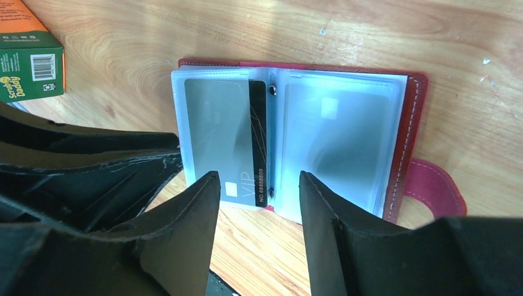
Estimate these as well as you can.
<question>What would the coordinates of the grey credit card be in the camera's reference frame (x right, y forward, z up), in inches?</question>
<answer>(-0.8, 6.3, 1.1)</answer>
